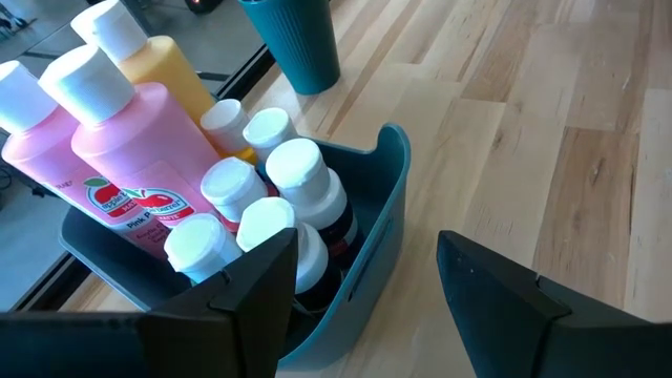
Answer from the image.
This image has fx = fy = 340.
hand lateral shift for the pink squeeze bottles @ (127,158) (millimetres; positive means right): -102
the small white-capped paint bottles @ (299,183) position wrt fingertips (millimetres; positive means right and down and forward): -28, -6, 50
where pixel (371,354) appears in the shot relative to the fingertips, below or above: below
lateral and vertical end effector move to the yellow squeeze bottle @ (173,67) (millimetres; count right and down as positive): -104, -56
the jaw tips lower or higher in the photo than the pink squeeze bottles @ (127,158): lower
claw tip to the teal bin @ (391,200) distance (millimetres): 52
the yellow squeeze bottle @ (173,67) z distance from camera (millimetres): 192
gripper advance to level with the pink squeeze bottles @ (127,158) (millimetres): 47
